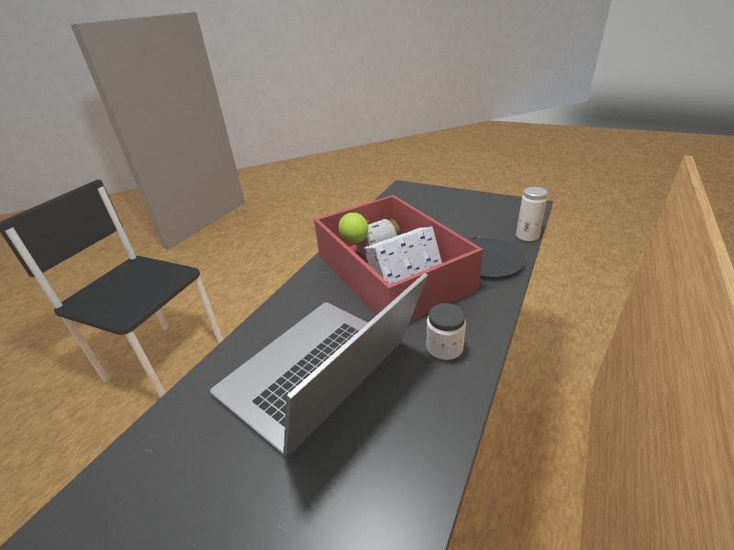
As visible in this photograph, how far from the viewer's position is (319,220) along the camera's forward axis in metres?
1.113

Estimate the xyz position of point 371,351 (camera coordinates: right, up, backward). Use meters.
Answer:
(0.007, -0.135, -0.713)

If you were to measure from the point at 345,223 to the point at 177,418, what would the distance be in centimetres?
57.5

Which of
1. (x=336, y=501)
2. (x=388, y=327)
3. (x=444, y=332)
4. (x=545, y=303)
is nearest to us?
(x=336, y=501)

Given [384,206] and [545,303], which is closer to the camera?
[384,206]

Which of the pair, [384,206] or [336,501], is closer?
[336,501]

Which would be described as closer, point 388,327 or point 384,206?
point 388,327

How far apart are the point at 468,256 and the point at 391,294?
21.0cm

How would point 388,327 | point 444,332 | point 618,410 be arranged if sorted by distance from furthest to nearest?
1. point 618,410
2. point 444,332
3. point 388,327

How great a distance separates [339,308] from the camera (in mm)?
983

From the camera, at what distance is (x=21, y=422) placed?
176.7 centimetres

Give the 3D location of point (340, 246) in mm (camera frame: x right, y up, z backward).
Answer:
(-64, 71, -1000)

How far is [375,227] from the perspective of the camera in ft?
3.681

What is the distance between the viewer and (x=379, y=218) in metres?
1.216

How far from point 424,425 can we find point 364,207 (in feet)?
2.161

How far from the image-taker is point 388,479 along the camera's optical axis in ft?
2.081

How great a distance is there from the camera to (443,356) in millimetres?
816

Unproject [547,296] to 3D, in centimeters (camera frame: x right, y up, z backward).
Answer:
(99.6, -11.9, -224.1)

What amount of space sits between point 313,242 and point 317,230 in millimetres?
1785

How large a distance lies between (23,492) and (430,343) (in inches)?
66.99

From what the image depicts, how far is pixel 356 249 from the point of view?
1193 millimetres

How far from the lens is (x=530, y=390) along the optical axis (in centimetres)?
173.8

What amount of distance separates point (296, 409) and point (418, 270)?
55.2cm
